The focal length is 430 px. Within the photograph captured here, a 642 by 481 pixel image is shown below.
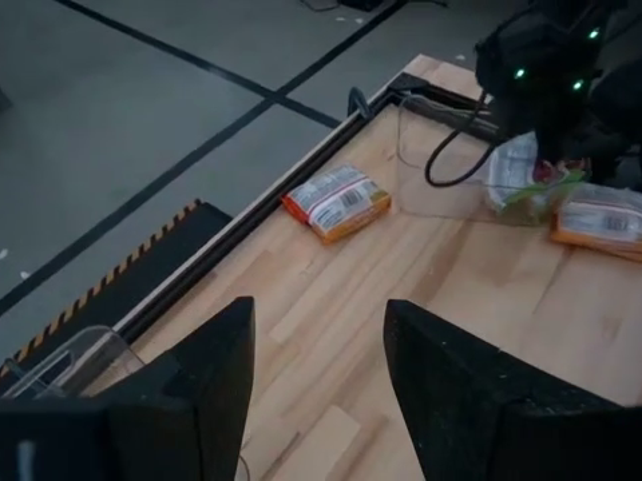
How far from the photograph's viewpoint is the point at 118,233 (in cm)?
172.6

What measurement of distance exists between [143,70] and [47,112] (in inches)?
23.00

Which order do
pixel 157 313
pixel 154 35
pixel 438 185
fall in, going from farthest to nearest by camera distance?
pixel 154 35 → pixel 438 185 → pixel 157 313

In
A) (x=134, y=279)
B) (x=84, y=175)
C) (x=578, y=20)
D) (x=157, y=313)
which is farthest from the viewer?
(x=84, y=175)

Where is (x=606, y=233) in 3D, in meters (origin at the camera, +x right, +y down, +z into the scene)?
(0.392, -0.010, 0.627)

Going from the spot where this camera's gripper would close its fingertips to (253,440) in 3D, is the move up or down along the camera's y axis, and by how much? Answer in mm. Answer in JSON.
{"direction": "down", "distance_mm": 206}

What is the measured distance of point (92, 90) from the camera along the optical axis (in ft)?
7.65

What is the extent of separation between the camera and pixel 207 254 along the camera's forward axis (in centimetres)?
61.4

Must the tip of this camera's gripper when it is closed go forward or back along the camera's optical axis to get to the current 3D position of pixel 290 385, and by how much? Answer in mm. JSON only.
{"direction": "forward", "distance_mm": 410}

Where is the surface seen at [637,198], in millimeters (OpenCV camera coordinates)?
(451, -60, 655)

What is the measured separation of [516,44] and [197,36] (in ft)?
8.62

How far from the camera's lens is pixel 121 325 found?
1.782 feet

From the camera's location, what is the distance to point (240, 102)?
225.8 cm

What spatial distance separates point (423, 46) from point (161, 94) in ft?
5.02

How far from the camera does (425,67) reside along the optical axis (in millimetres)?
932

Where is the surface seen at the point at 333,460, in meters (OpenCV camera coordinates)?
(0.013, 0.241, 0.472)

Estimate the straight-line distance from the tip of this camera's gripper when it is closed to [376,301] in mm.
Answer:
493

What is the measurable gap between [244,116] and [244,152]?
0.909ft

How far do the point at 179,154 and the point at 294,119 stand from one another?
59.5cm

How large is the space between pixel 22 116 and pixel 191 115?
0.93 metres

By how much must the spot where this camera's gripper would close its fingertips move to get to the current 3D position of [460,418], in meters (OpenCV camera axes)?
(0.022, 0.009, -0.038)

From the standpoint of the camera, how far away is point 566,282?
24.28 inches

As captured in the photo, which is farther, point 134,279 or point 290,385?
point 134,279

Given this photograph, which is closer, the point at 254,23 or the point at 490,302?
the point at 490,302

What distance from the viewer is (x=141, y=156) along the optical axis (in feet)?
6.57

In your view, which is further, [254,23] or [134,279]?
[254,23]

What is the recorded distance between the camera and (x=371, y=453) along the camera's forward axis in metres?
0.48
